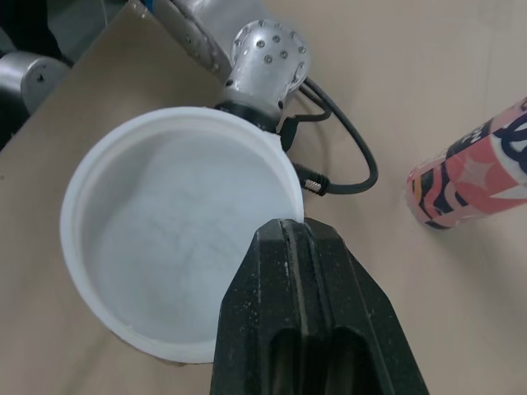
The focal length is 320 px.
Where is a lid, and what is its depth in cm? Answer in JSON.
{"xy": [173, 230], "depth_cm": 11.1}
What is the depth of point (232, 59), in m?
0.218
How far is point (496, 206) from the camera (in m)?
0.239
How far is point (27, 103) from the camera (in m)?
0.360
